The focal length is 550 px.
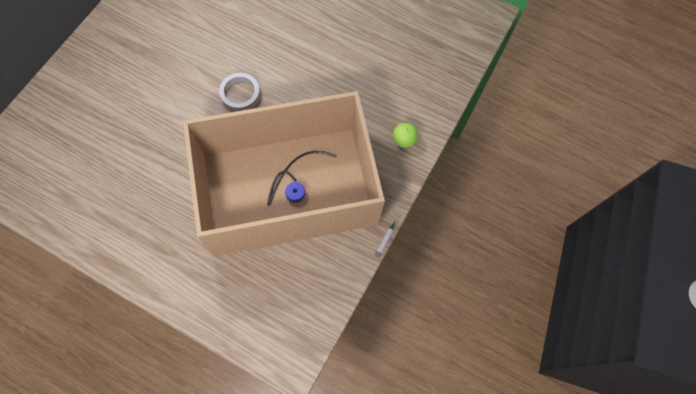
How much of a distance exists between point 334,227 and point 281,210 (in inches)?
5.61

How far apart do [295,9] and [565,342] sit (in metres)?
1.387

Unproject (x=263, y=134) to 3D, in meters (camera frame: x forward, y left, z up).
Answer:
(1.277, 0.196, 0.147)

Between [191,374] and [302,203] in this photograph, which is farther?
[191,374]

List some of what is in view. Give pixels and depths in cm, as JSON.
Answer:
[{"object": "gear", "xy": [294, 189], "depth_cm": 127.6}, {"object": "marker", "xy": [385, 240], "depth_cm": 124.8}]

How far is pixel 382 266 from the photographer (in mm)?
2069

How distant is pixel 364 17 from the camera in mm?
1468

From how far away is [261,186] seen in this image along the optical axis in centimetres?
129.4

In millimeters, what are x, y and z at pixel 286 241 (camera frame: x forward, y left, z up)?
(1246, 139, -102)

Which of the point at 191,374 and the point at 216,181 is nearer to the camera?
the point at 216,181

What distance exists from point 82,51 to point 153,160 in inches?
14.63

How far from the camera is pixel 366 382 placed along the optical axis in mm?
1927

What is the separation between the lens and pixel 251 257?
1240 mm

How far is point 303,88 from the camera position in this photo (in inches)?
54.72

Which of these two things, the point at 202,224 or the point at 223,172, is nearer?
the point at 202,224

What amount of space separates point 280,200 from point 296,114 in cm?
20.8

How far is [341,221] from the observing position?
1184 mm

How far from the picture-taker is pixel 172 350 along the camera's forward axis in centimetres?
194.5
